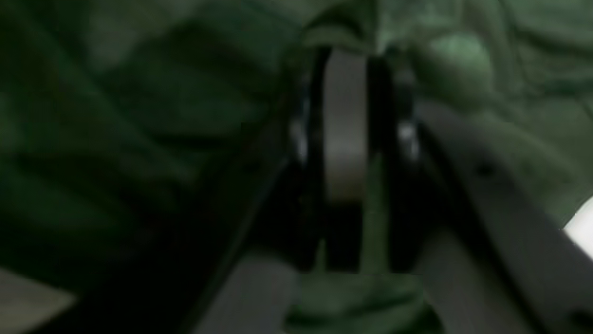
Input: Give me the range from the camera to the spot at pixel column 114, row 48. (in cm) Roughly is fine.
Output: 25 cm
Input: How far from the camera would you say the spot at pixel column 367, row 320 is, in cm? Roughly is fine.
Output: 31 cm
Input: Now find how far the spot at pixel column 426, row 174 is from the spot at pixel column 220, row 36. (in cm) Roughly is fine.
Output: 20 cm
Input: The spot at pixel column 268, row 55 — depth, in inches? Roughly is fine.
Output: 10 in
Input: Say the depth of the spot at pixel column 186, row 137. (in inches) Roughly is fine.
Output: 11 in
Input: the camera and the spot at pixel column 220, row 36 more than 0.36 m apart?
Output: No
